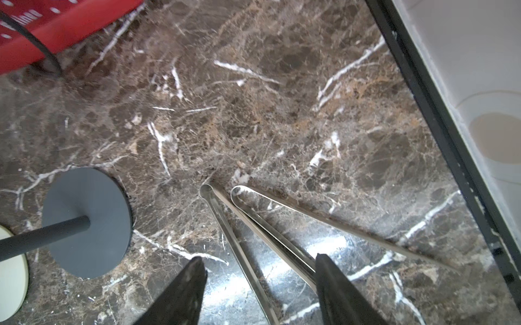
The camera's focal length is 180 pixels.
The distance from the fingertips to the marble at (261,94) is 17.4 cm.
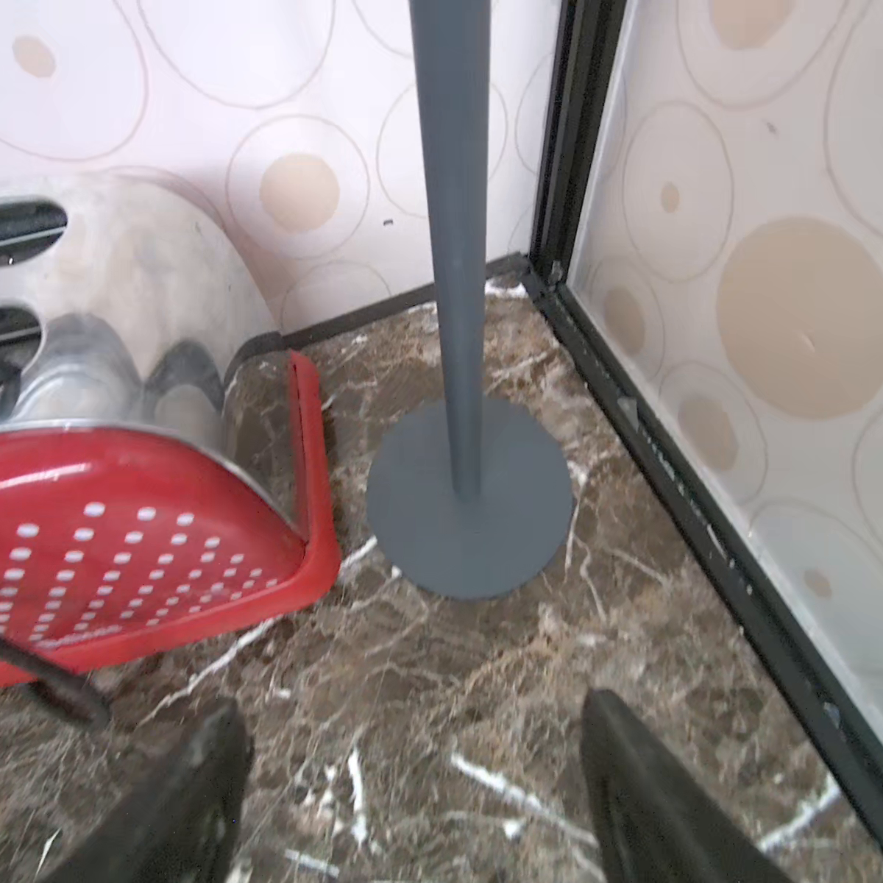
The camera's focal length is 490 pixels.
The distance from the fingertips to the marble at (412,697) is 21.1 cm.
